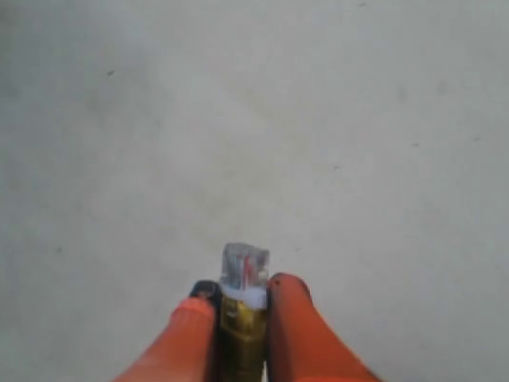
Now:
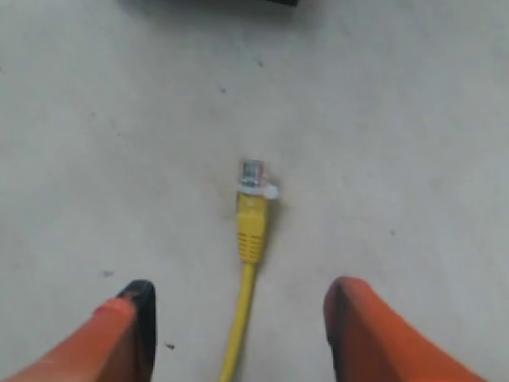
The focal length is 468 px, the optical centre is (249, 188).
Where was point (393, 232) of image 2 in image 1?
[70, 253]
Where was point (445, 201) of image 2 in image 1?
[103, 219]
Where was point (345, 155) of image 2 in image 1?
[15, 206]
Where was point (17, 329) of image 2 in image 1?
out of view
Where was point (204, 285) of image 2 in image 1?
out of view
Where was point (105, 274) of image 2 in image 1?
out of view
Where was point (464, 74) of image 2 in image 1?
[90, 125]
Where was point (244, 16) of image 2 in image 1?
out of view
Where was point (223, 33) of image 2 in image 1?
out of view
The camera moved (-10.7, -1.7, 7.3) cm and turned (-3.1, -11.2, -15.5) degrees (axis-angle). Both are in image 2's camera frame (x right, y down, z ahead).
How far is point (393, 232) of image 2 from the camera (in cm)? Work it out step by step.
Match in image 1: (70, 253)
Lens distortion: small
Corrected for the turn = (70, 253) rotated by (3.1, 11.2, 15.5) degrees = (161, 189)
Parallax in x = 161 − 393 = -232 px
Pixels from centre = 161 − 249 = -88 px
Depth = (focal length × move right − pixels from centre × move ahead) ÷ parallax = (468 × (-10.7) − (-88) × 7.3) ÷ (-232) = (-5007.6 − (-642.4)) ÷ (-232) = -4365.2 ÷ (-232) = 18.8 cm
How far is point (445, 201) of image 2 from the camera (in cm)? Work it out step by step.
Match in image 1: (103, 219)
Lens distortion: small
Corrected for the turn = (103, 219) rotated by (3.1, 11.2, 15.5) degrees = (198, 167)
Parallax in x = 198 − 445 = -247 px
Pixels from centre = 198 − 249 = -51 px
Depth = (focal length × move right − pixels from centre × move ahead) ÷ parallax = (468 × (-10.7) − (-51) × 7.3) ÷ (-247) = (-5007.6 − (-372.3)) ÷ (-247) = -4635.3 ÷ (-247) = 18.8 cm
